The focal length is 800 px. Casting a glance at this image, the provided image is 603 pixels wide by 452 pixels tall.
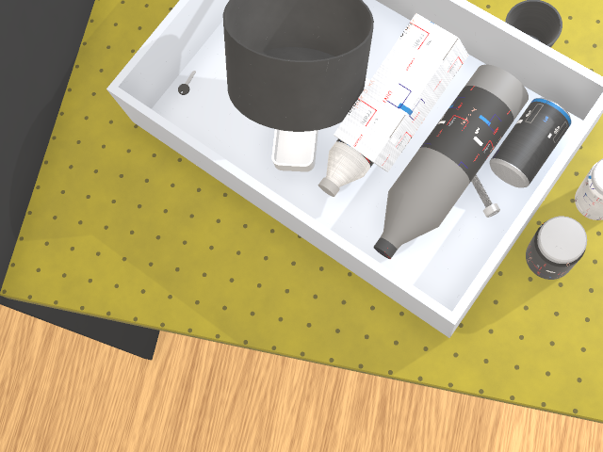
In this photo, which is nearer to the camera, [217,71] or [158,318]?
[158,318]

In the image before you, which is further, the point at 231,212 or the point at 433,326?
the point at 231,212

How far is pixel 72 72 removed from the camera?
1321 millimetres

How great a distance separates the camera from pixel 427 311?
3.459 ft

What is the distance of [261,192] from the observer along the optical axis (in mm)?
1094

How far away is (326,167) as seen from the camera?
47.95 inches

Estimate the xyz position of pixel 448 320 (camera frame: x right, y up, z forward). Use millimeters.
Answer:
(188, -121, 1017)

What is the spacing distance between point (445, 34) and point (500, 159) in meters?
0.199

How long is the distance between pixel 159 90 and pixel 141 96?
4.3 cm

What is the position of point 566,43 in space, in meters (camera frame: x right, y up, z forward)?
(0.412, 0.283, 1.229)

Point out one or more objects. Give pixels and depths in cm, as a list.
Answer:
- can (530, 142): 112.0 cm
- bolt (485, 199): 115.7 cm
- bottle (450, 156): 110.4 cm
- box (402, 91): 106.1 cm

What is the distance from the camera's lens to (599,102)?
107.1 centimetres

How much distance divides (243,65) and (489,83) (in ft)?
1.168

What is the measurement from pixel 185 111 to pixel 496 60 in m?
0.490

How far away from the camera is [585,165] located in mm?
1172

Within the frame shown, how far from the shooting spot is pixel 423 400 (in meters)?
1.866

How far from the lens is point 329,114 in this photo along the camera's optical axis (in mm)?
1066

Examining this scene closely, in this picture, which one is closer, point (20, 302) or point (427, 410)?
point (20, 302)
